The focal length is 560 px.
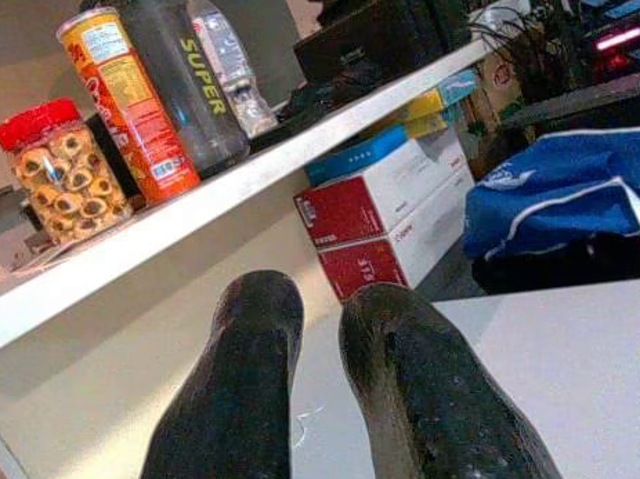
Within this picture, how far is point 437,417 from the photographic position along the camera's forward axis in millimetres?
63

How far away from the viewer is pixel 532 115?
3.615ft

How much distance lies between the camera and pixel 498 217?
81.2 centimetres

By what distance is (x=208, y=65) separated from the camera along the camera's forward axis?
664 mm

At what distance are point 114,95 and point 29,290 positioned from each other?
238 mm

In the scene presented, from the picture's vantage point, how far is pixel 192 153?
649mm

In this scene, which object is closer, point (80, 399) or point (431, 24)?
point (80, 399)

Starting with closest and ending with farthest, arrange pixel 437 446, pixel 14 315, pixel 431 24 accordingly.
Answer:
pixel 437 446
pixel 14 315
pixel 431 24

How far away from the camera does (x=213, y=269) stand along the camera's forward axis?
31.81 inches

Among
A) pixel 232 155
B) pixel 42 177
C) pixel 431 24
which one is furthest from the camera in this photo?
pixel 431 24

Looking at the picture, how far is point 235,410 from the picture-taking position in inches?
2.40

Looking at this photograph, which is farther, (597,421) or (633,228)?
(633,228)

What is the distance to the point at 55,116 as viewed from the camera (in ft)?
1.798

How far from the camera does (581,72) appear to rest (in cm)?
115.6

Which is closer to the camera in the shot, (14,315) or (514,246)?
(14,315)

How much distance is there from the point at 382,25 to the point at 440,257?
1.402 feet

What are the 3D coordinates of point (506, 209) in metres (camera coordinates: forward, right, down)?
(0.795, 0.259, -0.041)

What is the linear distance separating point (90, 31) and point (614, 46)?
39.16 inches

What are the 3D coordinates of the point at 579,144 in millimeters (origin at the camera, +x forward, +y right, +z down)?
(834, 375, -137)

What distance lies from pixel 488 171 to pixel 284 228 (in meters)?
0.478

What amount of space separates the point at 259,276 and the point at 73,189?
0.525 metres

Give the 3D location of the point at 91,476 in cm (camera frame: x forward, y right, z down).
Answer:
(63.0, -27.2, 28.3)

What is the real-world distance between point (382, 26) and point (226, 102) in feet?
1.480
